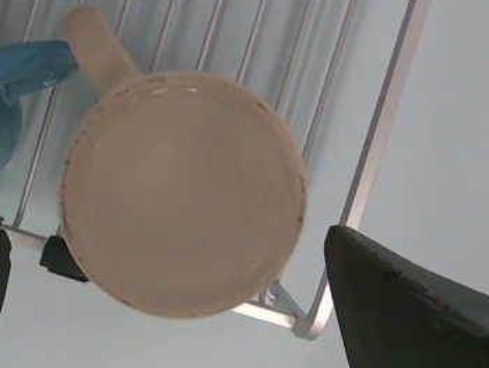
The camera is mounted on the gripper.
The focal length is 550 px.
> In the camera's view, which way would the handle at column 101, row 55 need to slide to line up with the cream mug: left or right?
Right.
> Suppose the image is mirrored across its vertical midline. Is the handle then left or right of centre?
Right.
